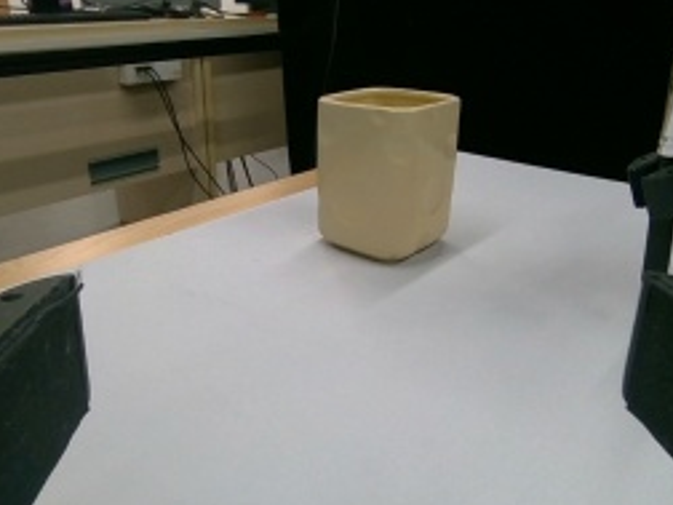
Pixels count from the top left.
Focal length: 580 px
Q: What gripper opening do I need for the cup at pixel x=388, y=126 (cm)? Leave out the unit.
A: 9.5
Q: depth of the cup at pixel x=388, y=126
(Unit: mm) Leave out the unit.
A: 369
